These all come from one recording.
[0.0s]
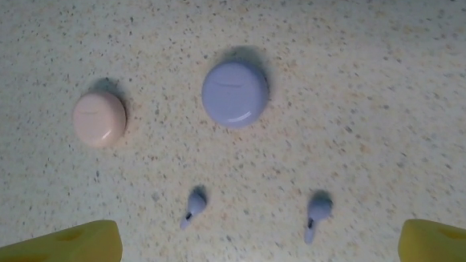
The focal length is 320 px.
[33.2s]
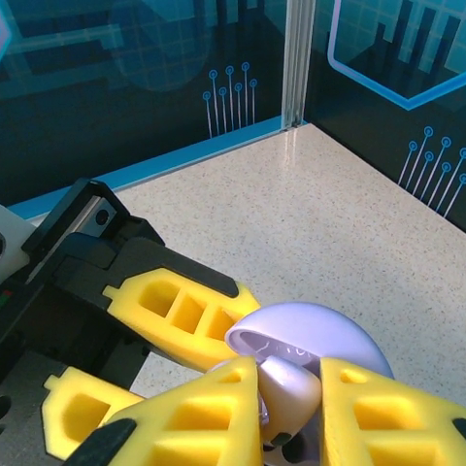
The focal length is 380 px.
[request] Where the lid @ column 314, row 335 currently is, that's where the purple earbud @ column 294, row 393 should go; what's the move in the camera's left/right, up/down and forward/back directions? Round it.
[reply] Right by 0.00 metres / up by 0.01 metres / forward by 0.01 metres
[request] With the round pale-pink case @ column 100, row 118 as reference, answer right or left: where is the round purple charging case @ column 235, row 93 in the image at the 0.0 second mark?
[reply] Right
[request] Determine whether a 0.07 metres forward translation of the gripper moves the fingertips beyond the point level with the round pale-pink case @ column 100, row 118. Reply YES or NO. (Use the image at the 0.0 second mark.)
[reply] NO
